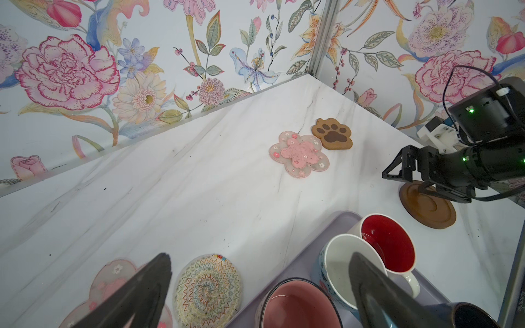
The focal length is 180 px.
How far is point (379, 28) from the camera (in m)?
0.570
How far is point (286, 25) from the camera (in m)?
0.612
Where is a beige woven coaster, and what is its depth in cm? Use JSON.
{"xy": [208, 290], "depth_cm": 29.8}
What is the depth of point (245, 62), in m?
0.606
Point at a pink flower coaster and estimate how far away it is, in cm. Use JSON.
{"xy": [113, 281], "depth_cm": 29.7}
